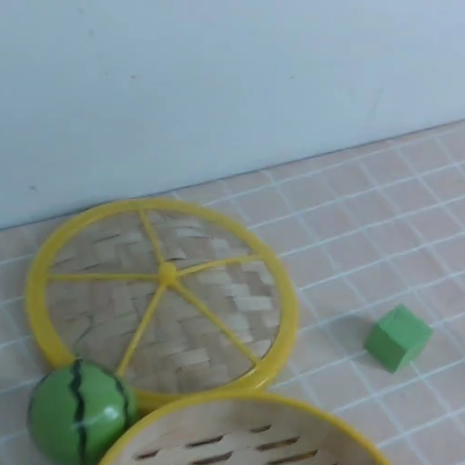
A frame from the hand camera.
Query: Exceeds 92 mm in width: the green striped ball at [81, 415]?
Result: No.
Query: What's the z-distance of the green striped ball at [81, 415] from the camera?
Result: 0.554 m.
